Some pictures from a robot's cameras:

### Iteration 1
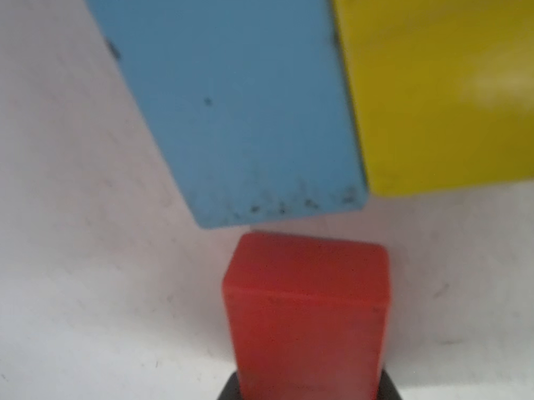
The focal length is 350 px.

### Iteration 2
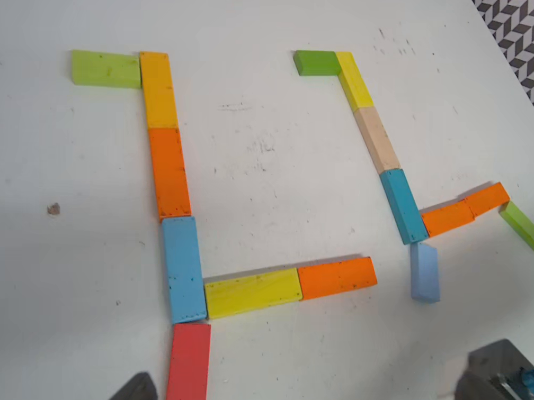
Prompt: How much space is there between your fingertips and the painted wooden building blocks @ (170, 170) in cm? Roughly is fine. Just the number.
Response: 28


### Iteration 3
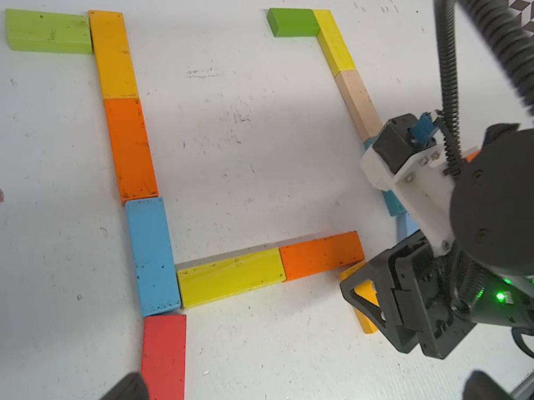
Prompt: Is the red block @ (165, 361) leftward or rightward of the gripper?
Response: left

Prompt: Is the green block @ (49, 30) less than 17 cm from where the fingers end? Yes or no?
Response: No

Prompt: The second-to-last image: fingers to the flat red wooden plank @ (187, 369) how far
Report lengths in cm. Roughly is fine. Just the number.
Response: 22

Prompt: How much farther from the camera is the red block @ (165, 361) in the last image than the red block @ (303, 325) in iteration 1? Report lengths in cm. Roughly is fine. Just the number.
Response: 20

